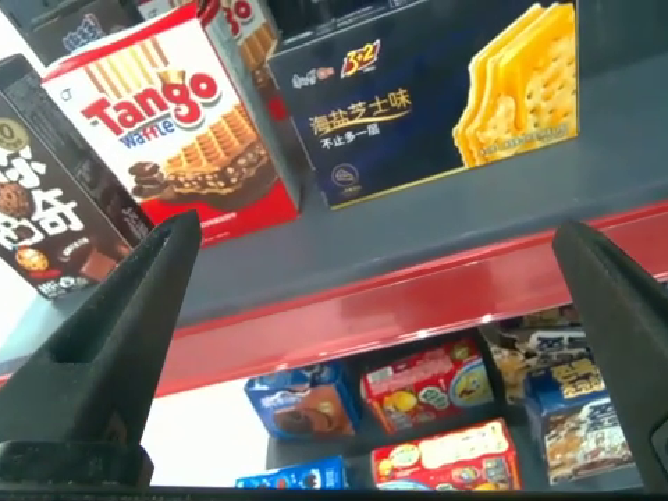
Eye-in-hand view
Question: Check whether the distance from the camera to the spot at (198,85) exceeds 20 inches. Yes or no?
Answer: No

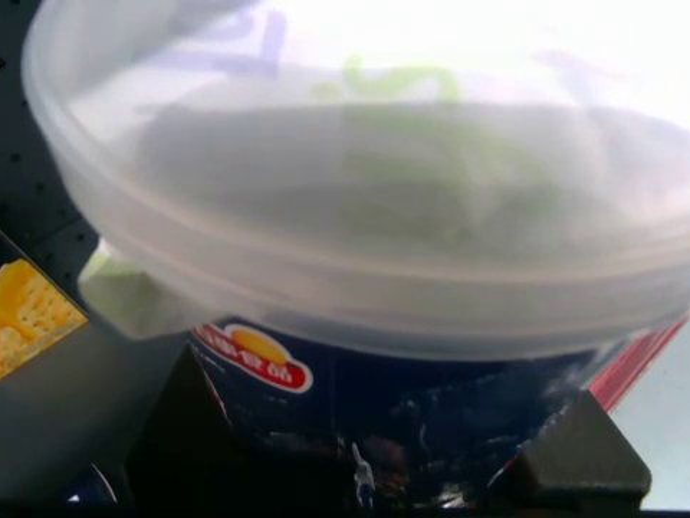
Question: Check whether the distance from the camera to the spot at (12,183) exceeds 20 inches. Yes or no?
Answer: No

